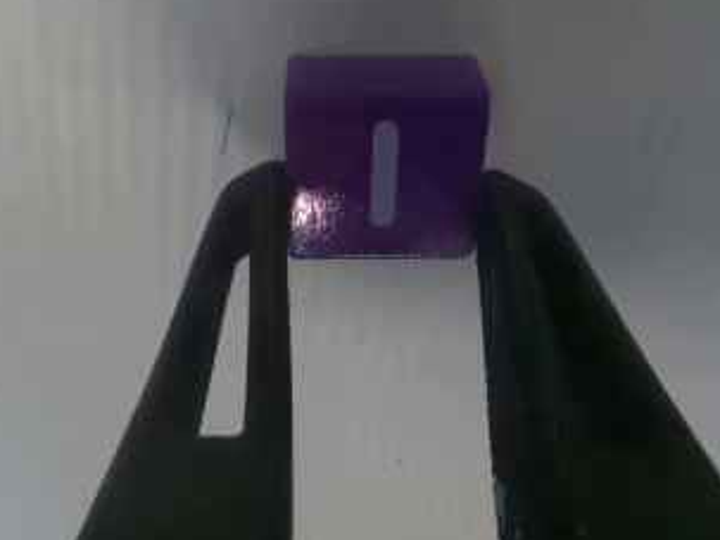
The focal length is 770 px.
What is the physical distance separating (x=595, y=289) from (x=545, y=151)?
4.4 centimetres

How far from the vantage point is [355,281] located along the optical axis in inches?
5.74

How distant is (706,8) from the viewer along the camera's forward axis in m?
0.119

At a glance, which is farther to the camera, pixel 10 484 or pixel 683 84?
pixel 10 484

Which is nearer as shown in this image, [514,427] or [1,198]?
[514,427]

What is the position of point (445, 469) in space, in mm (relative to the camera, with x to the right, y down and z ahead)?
(19, 44, 176)

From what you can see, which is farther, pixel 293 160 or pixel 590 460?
pixel 293 160

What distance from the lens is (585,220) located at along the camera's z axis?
0.140m

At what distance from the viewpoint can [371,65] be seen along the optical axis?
4.62 inches

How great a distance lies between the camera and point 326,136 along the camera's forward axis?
0.366 ft

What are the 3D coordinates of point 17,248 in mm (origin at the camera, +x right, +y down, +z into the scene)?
(-62, -4, 138)

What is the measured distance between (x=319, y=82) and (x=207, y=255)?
1.20 inches

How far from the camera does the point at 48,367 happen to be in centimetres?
15.4

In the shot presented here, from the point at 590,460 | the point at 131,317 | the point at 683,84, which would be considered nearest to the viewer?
the point at 590,460

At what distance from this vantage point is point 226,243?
4.21 inches

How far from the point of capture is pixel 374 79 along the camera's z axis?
0.371ft

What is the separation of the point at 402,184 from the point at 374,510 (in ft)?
0.314

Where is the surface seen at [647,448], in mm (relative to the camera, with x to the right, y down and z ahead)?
(28, 17, 77)

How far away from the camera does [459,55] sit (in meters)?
0.121

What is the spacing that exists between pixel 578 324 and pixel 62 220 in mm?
91

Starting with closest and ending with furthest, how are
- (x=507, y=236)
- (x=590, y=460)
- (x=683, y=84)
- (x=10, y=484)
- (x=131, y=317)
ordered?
(x=590, y=460) < (x=507, y=236) < (x=683, y=84) < (x=131, y=317) < (x=10, y=484)

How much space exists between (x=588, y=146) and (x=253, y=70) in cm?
5.8

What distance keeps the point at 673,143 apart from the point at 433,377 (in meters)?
0.064
